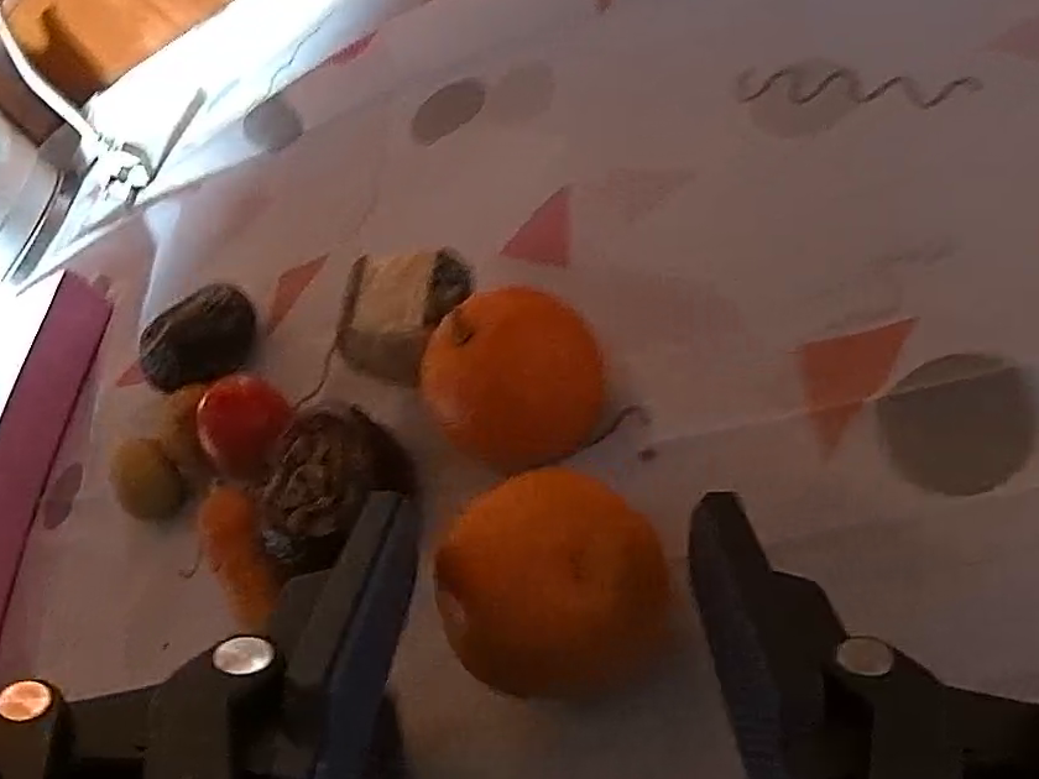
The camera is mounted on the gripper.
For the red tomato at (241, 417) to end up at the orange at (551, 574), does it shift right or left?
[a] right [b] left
a

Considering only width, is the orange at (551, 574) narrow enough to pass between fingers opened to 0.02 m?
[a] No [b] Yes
a

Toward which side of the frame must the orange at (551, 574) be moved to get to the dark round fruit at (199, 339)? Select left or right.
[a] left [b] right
a

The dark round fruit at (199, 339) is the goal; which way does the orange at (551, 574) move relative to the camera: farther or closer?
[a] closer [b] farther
b

